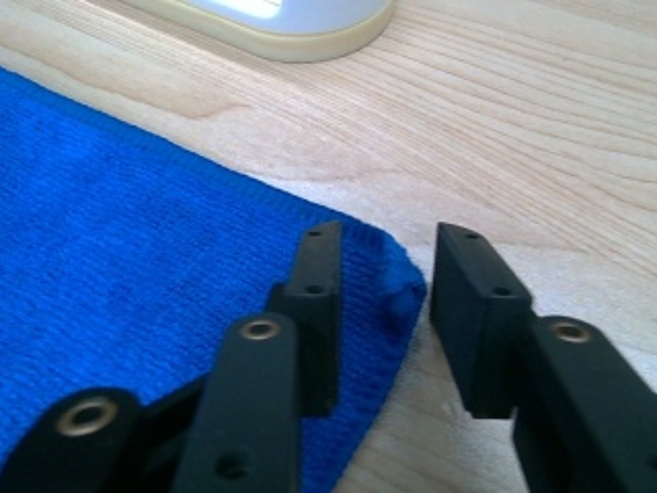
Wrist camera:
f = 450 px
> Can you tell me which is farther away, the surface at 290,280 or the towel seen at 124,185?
The towel seen at 124,185
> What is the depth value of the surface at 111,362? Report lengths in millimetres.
Approx. 107 mm
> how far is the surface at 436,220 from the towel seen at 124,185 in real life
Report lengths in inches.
Approx. 3.5 in
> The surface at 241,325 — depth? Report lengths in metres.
Approx. 0.070 m
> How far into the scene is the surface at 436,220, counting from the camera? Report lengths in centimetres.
Approx. 12.2 cm
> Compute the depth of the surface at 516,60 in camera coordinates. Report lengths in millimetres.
Approx. 150 mm
